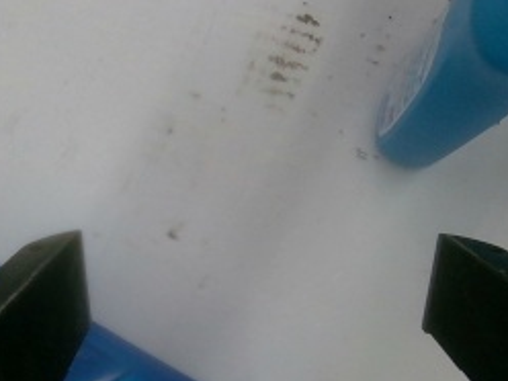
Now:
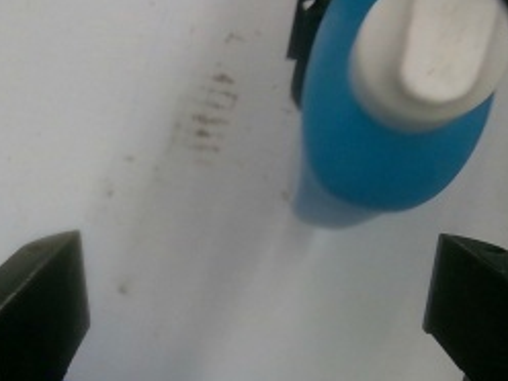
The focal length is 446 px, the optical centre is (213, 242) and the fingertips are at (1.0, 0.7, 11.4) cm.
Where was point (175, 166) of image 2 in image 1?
[243, 109]
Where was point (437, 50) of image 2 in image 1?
out of view
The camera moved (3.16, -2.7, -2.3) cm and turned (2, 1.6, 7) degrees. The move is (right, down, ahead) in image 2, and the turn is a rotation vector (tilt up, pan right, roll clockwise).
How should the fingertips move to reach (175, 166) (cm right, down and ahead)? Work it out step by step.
In image 1: (243, 109)
Lens distortion: small
With the camera's turn undone = (243, 109) rotated by (-2, -1.6, -7) degrees = (215, 124)
Disparity in y = 124 - 166 = -42 px
Pixels from centre = 124 - 242 = -118 px
Depth = (focal length * move down - pixels from centre * move ahead) / disparity = (446 * (-2.7) - (-118) * (-2.3)) / (-42) = (-1204.2 - 271.4) / (-42) = -1475.6 / (-42) = 35.1 cm
Right of the camera = (x - centre x) * depth / focal length = (175 - 213) * 35.1 / 446 = -3.0 cm
Down from the camera = (y - centre y) * depth / focal length = (166 - 242) * 35.1 / 446 = -6.0 cm
From the fingertips = (right, down, depth) - fingertips = (-3.0, -6.0, 35.1) - (1.0, 0.7, 11.4) = (-4.0, -6.7, 23.7) cm
Between the fingers? no
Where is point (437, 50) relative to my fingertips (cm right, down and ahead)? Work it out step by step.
In image 1: out of view, so can't triangulate
Estimated depth ~ 10.0 cm
Right of the camera = (x - centre x) * depth / focal length = (437 - 213) * 10.0 / 446 = 5.0 cm
Down from the camera = (y - centre y) * depth / focal length = (50 - 242) * 10.0 / 446 = -4.3 cm
From the fingertips = (right, down, depth) - fingertips = (5.0, -4.3, 10.0) - (1.0, 0.7, 11.4) = (4.0, -5.0, -1.4) cm
Between the fingers? no
